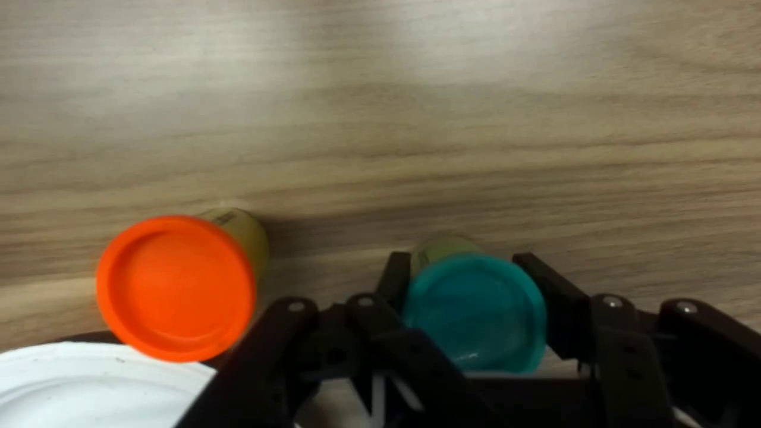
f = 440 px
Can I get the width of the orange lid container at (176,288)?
That'd be about 5.1 cm.

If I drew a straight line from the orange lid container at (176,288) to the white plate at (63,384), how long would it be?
~10.7 cm

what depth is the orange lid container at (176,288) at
About 14.7 cm from the camera.

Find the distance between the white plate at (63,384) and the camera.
20.0 cm, roughly.

